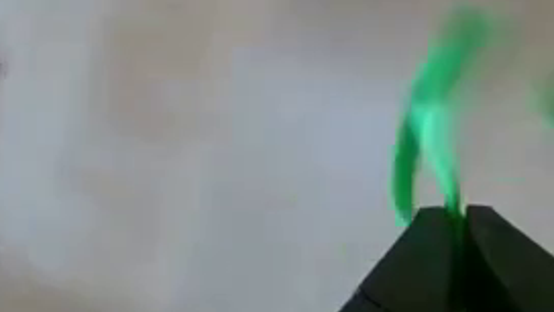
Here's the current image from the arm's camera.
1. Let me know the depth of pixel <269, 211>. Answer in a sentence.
Pixel <269, 211> sits about 20.0 centimeters away.
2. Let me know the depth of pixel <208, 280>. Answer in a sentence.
Pixel <208, 280> sits about 21.5 centimeters away.
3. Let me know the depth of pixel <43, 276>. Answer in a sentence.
Pixel <43, 276> sits about 23.3 centimeters away.
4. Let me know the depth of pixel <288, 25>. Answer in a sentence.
Pixel <288, 25> sits about 17.9 centimeters away.
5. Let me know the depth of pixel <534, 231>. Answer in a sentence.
Pixel <534, 231> sits about 17.7 centimeters away.
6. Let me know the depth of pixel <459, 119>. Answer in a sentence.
Pixel <459, 119> sits about 17.3 centimeters away.
